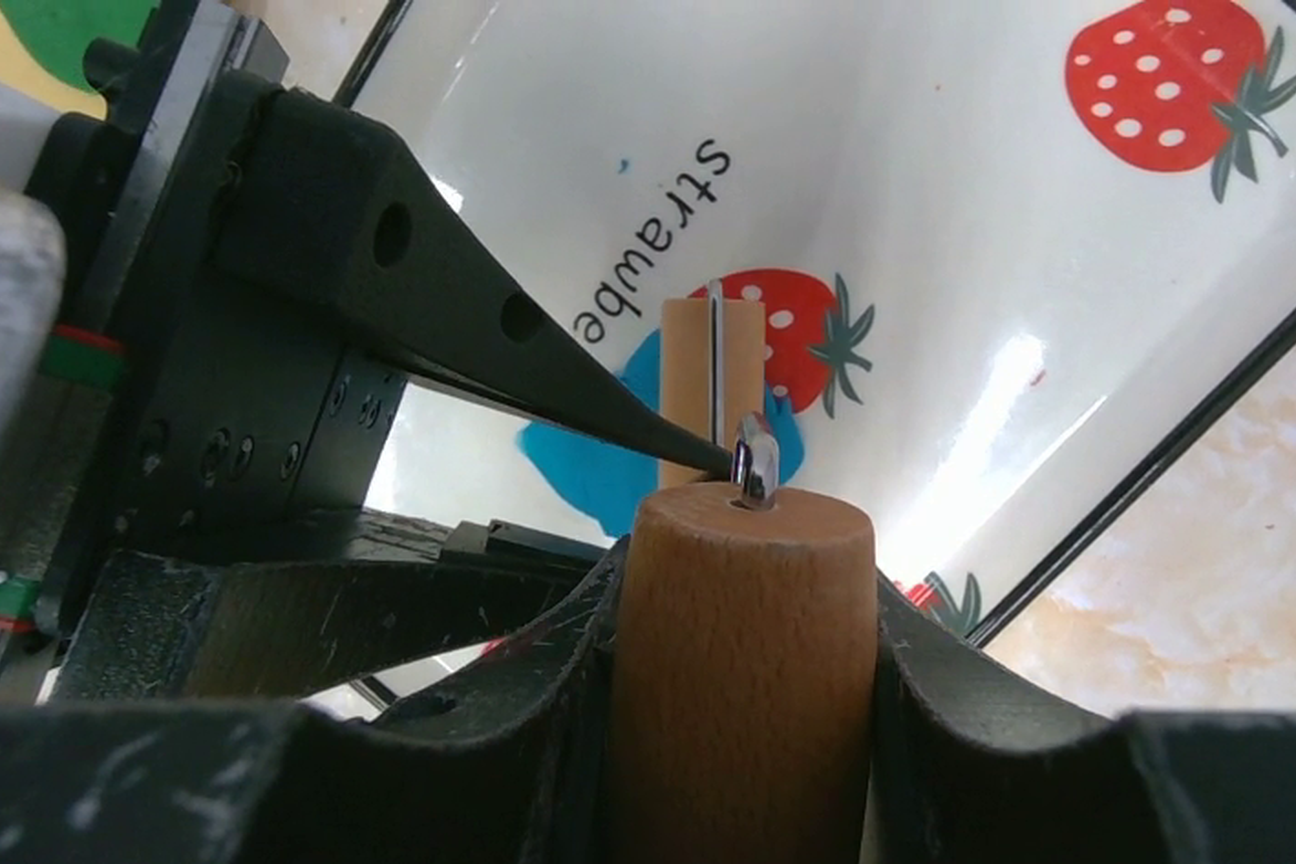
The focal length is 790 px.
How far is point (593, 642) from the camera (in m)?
0.09
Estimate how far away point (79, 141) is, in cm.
7.7
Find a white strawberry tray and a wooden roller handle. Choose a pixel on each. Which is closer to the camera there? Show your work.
White strawberry tray: at (1042, 201), depth ~ 23.3 cm
Wooden roller handle: at (746, 625), depth ~ 7.8 cm
Compare the depths: 7.8 < 23.3
Closer: wooden roller handle
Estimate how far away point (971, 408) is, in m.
0.25
